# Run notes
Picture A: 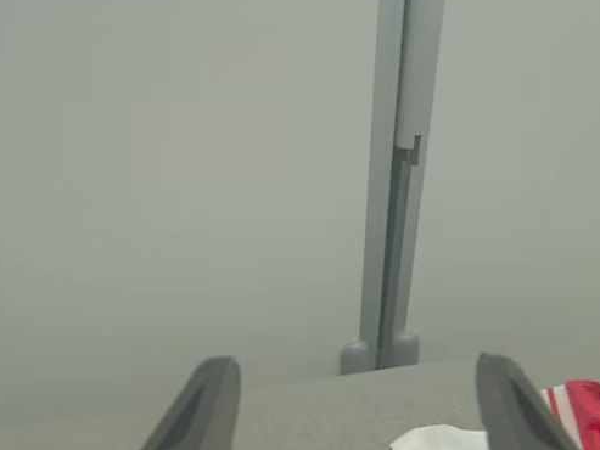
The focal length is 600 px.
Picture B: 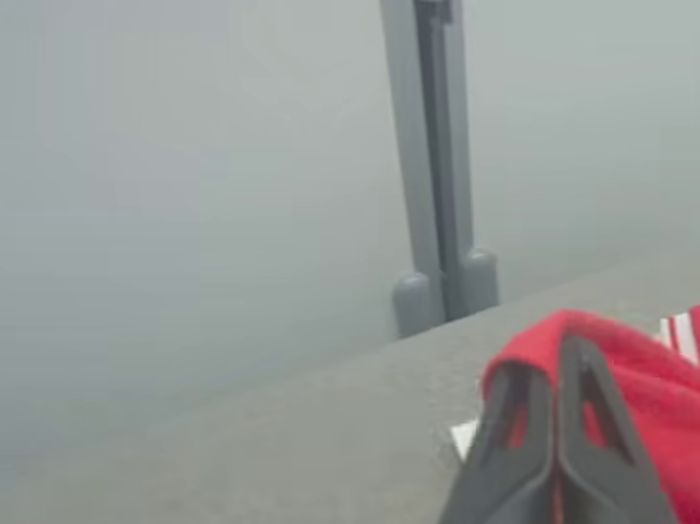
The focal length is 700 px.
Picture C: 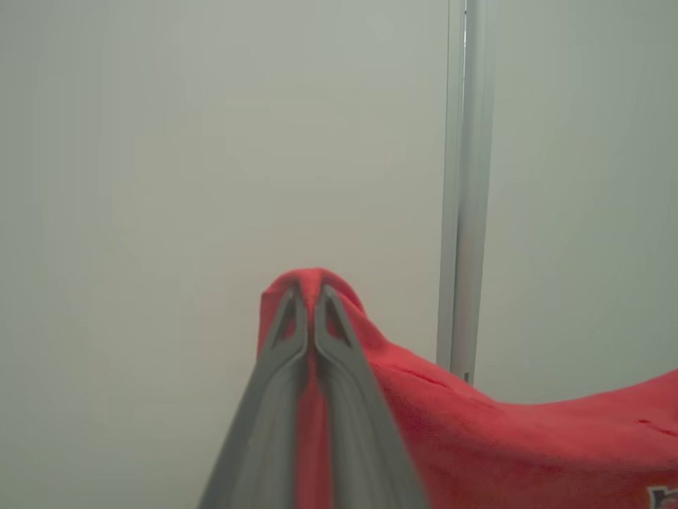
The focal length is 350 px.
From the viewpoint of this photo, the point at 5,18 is 28.9 centimetres away.
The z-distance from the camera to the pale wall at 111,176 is 34.0 centimetres.
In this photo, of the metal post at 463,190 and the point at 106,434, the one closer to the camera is the point at 106,434.
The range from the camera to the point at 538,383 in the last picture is 59.6 centimetres.
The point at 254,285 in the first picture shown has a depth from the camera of 70.9 centimetres.
